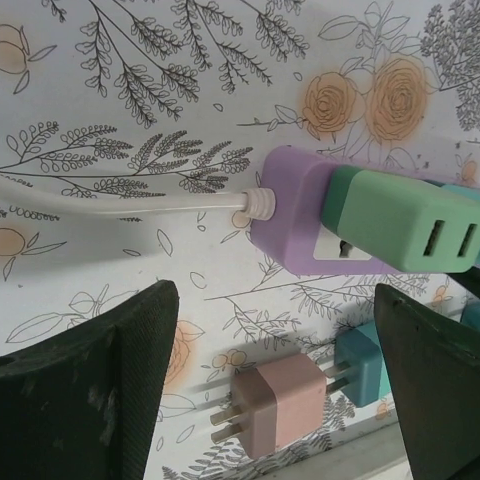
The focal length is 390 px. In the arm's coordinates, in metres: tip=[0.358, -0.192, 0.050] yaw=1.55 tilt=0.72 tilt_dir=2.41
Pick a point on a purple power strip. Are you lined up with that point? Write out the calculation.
Purple power strip: at (298, 174)
Spot straight below the gripper: (233, 256)
Error right in the image ≈ 0.014 m
Error up in the image ≈ 0.041 m
Image right, in the arm's axes = (cos(yaw), sin(yaw)) = (cos(1.55), sin(1.55)) = (0.021, 1.000)
Image up, in the arm's axes = (-sin(yaw), cos(yaw)) = (-1.000, 0.021)
Move = error right · image right + error up · image up = 0.014 · (0.021, 1.000) + 0.041 · (-1.000, 0.021) = (-0.041, 0.015) m
New position = tip + move = (0.358, -0.192) + (-0.041, 0.015) = (0.317, -0.177) m
Length of the move = √((-0.041)² + 0.015²) = 0.044 m
Lined up (within 0.02 m)? 0.044 ≥ 0.02, so no
